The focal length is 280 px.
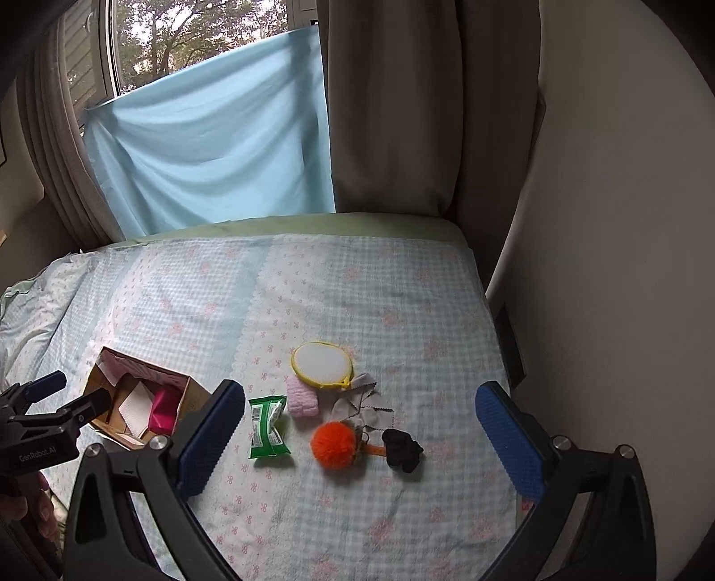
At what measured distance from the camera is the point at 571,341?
44.7cm

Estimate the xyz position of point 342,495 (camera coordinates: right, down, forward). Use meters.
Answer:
(-0.025, 0.294, 0.354)

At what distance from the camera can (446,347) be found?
511 mm

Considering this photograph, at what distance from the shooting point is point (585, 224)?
15.28 inches

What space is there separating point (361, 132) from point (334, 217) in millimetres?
278

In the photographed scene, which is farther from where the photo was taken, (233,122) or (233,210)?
(233,210)

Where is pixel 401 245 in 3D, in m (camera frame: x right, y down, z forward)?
(0.110, -0.160, 0.699)

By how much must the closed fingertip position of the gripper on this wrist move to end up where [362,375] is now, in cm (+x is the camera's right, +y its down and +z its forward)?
(0.5, 8.2, 33.5)

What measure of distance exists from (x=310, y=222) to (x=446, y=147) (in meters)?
0.451

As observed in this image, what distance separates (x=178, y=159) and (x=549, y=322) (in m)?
1.405

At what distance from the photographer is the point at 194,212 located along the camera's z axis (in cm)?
105.6

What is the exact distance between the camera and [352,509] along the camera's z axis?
33.7 centimetres

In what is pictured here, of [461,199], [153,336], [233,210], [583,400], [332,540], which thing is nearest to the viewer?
[332,540]

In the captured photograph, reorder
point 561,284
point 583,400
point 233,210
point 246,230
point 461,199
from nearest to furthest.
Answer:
1. point 583,400
2. point 561,284
3. point 461,199
4. point 246,230
5. point 233,210

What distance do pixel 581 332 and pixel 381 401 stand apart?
1.391 feet

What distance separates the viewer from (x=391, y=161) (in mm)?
675

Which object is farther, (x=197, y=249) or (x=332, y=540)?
(x=197, y=249)

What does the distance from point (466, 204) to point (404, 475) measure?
72.0 cm

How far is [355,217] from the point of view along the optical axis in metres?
0.802

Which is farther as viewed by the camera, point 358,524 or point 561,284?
point 561,284

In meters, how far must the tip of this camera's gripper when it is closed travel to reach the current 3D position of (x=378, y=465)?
0.335

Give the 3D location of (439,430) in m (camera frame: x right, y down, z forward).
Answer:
(0.135, 0.207, 0.413)

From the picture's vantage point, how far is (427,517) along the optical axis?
318 mm

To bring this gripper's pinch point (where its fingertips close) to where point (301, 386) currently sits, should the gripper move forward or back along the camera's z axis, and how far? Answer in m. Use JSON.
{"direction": "forward", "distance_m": 0.311}

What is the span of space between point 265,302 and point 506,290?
2.300ft

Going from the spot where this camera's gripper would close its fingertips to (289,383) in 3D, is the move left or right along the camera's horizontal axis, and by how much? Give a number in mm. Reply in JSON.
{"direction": "left", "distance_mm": 120}

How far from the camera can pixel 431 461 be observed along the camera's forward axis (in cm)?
38.0
